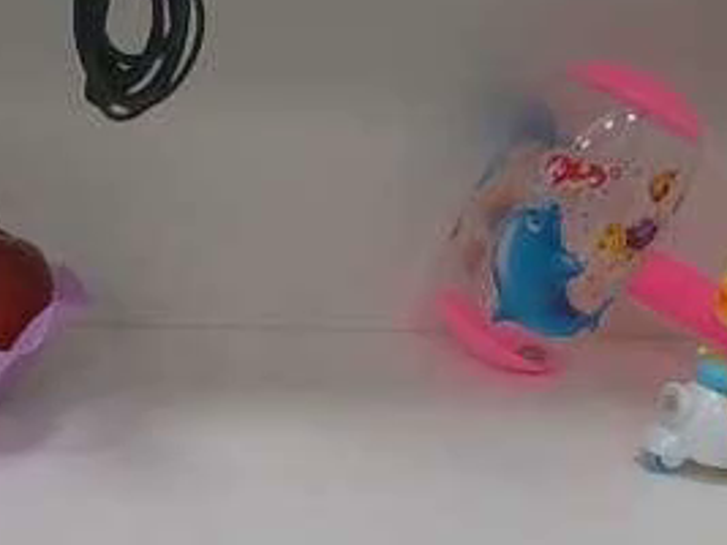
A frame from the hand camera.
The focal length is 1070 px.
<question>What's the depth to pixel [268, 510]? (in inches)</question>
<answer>16.7 in.</answer>
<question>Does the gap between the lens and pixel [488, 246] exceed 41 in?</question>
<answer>No.</answer>
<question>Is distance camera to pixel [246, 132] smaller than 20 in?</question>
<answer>No.</answer>
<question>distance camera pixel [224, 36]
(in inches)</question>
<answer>23.7 in.</answer>
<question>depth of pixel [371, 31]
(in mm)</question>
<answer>627 mm.</answer>
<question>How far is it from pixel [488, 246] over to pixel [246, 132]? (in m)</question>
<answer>0.151 m.</answer>
